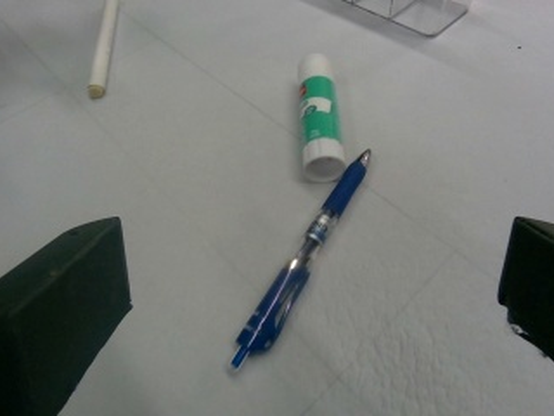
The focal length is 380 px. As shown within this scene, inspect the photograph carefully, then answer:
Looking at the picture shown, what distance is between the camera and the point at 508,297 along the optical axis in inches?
3.51

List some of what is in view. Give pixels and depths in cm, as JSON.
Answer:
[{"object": "green-and-white glue stick", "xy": [319, 118], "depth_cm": 23.0}, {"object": "blue pen", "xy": [302, 260], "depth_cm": 19.7}]

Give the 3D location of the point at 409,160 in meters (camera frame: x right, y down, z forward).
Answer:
(0.084, -0.030, 0.238)

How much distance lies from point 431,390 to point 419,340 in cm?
2.2

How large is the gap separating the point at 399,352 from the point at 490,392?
4.0 cm

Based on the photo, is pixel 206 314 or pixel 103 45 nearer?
pixel 206 314

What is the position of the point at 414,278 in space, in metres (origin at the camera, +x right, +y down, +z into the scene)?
(0.072, 0.036, 0.195)

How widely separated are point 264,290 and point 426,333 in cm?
8.3

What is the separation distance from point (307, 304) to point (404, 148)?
0.399 feet

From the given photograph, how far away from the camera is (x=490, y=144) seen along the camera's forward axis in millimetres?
239

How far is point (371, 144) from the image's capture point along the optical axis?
24.8 centimetres

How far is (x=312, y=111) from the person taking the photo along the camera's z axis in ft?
0.770

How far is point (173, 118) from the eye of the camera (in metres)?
0.279

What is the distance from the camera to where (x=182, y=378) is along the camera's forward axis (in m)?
0.179

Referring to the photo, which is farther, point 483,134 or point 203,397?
point 483,134

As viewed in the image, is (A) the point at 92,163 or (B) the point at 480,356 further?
(A) the point at 92,163

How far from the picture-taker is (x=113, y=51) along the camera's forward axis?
0.335 metres

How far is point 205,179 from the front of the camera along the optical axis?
0.245 m
